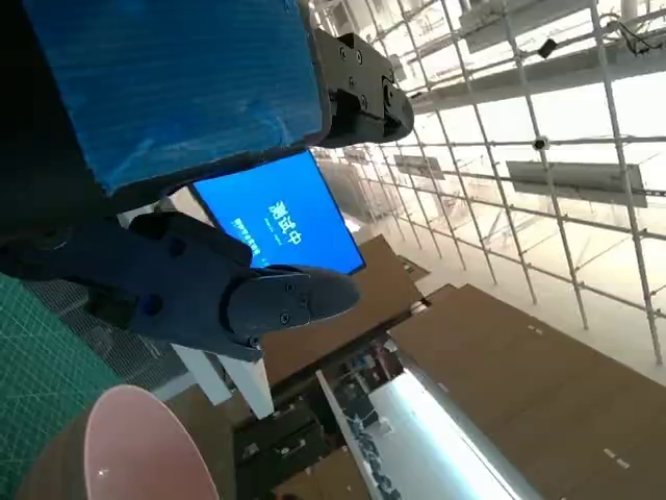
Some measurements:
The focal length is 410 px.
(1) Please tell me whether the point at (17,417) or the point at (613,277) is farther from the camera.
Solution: the point at (613,277)
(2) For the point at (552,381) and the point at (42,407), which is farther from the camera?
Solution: the point at (552,381)
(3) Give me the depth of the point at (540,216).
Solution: approximately 3.64 m
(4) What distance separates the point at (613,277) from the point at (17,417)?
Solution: approximately 3.73 m
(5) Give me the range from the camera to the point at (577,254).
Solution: approximately 3.42 m
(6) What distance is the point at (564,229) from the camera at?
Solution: approximately 3.43 m
